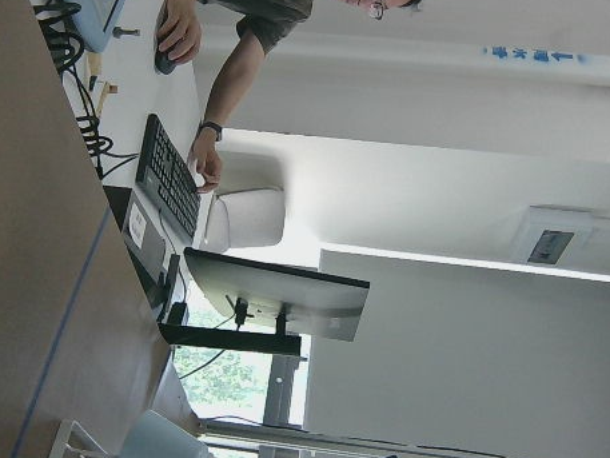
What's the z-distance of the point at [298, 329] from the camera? 136.1 centimeters.
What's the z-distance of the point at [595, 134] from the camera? 237.5 centimeters.
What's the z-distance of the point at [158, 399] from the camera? 107.4 centimeters.
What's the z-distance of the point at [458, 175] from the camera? 246.6 centimeters.
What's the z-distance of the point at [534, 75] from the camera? 242.9 centimeters.
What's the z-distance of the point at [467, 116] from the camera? 242.2 centimeters.
